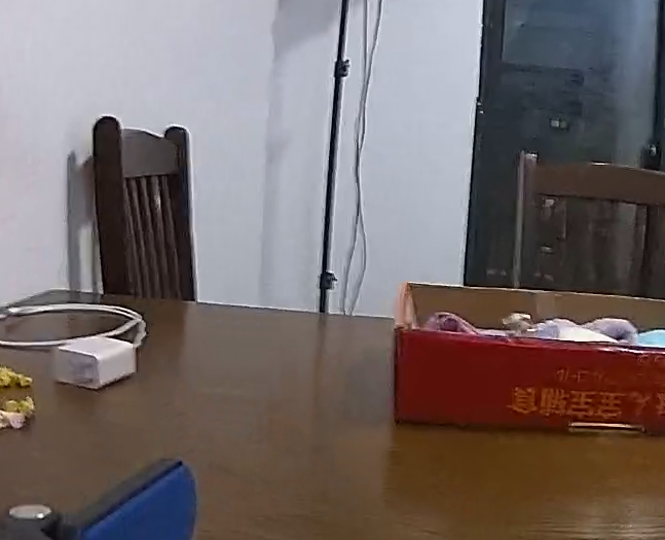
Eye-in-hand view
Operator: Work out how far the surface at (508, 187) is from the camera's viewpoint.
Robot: The camera is 229.4 cm from the surface at (508, 187).
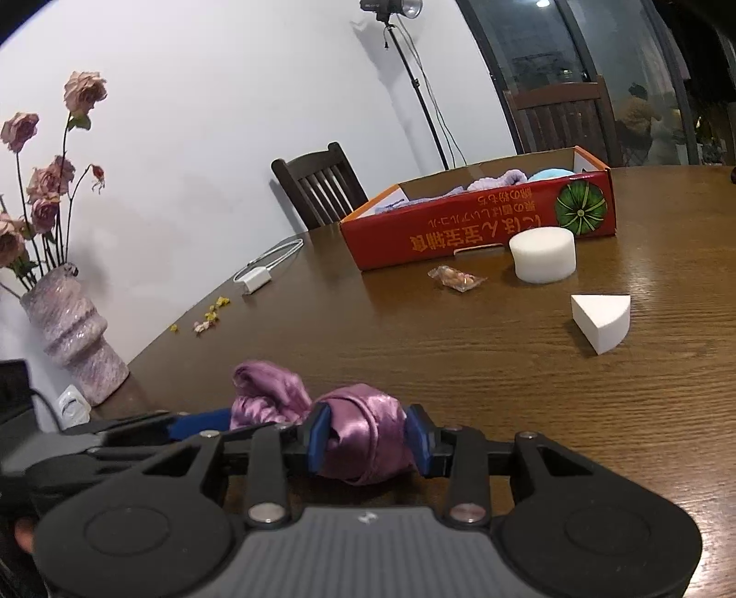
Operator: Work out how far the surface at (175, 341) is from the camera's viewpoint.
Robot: The camera is 55.3 cm from the surface at (175, 341).
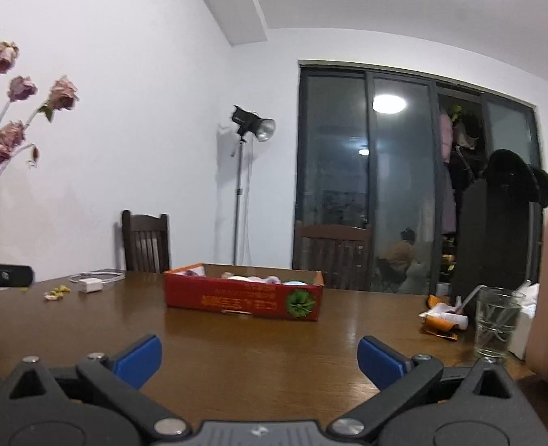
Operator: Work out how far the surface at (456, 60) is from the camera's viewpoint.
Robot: The camera is 207.1 cm from the surface at (456, 60).
